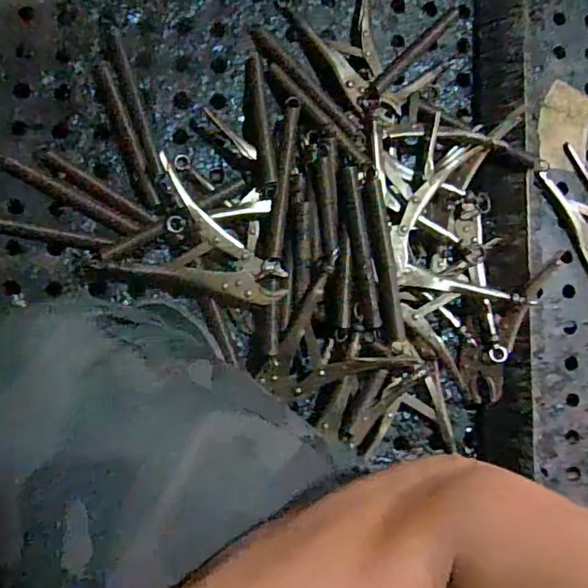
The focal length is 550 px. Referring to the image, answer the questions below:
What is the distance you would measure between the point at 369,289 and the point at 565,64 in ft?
1.547

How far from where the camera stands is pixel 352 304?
0.674 meters

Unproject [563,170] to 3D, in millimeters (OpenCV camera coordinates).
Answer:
(396, -182, 792)

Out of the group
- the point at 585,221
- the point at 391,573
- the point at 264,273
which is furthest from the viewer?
the point at 585,221

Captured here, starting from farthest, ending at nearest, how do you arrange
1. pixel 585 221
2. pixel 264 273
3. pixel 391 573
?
pixel 585 221, pixel 264 273, pixel 391 573

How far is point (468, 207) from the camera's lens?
28.95 inches

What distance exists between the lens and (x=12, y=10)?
0.670 m

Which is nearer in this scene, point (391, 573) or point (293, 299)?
point (391, 573)

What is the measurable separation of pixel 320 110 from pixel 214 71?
15.7 centimetres

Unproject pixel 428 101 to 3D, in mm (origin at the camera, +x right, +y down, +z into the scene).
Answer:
(187, -268, 739)

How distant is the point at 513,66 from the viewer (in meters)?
0.716

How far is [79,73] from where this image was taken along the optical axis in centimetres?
68.9

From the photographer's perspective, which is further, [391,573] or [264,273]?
[264,273]

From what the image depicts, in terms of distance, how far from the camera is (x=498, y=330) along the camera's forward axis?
28.22 inches

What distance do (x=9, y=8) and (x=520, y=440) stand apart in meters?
0.853

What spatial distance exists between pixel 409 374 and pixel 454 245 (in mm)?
175

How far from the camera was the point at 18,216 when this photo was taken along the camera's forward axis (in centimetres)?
66.4

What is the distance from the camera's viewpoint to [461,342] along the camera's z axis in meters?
0.731

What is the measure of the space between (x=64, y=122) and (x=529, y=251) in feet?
2.070

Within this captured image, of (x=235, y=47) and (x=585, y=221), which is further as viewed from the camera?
(x=585, y=221)

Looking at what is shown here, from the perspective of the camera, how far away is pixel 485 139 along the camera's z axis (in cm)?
68.3

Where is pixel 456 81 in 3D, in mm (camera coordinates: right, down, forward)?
(233, -306, 762)

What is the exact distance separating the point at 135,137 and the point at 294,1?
289 millimetres
